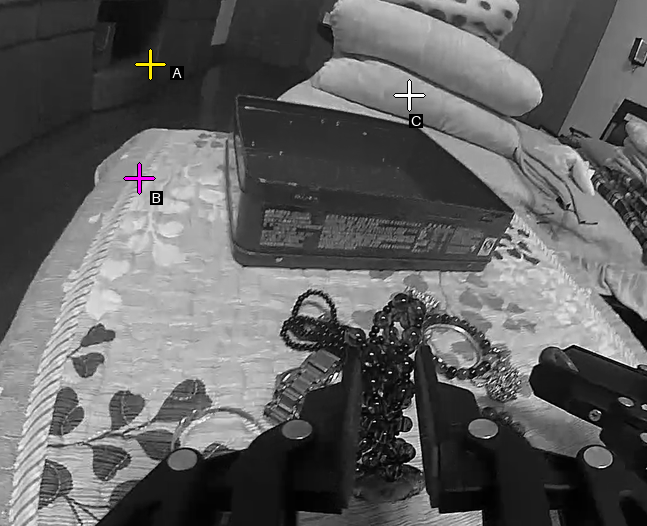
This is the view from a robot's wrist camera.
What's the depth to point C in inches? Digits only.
37.3
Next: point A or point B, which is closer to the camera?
point B
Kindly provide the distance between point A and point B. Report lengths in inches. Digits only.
77.0
